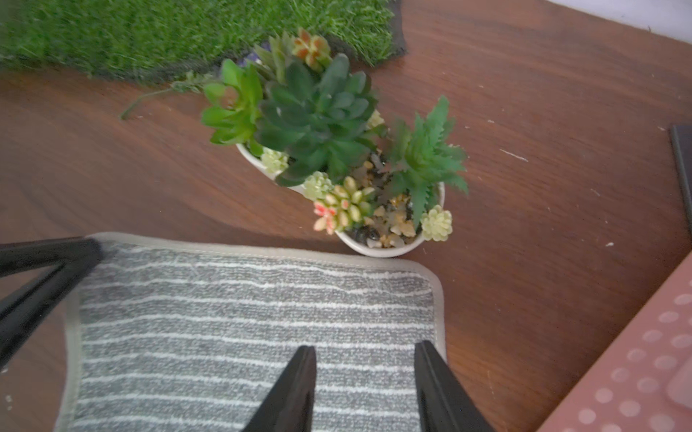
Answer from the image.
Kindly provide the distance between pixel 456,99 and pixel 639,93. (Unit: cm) about 15.2 cm
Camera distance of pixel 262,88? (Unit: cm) about 15.3 cm
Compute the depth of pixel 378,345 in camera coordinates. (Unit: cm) about 17.3 cm
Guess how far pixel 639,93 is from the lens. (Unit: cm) about 20.1 cm
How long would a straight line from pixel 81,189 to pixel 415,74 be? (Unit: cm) about 32.1 cm
